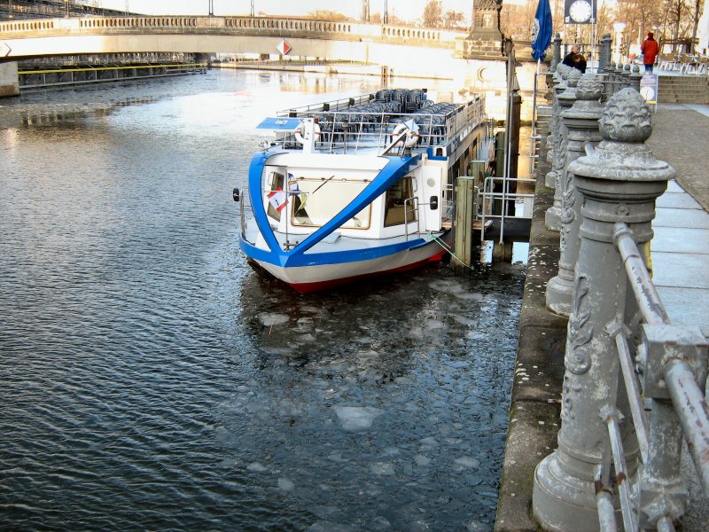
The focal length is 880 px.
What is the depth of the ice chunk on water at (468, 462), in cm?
1015.6
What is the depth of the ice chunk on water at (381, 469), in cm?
993.8
